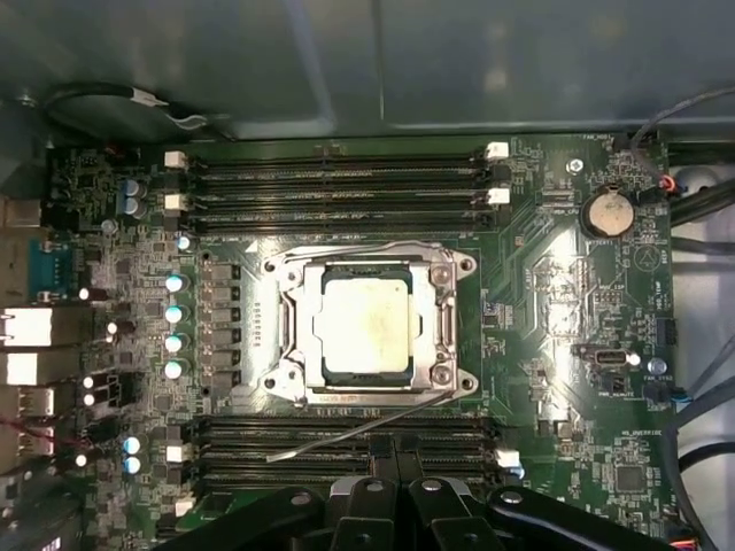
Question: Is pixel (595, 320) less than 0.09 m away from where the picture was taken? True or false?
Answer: false

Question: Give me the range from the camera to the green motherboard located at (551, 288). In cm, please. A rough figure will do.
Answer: 21 cm

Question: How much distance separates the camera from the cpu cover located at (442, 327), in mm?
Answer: 210 mm

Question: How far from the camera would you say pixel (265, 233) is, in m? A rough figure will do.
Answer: 0.22 m

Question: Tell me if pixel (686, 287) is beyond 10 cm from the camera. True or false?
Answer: true

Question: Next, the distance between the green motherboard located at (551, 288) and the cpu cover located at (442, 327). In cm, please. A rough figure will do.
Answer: 5 cm

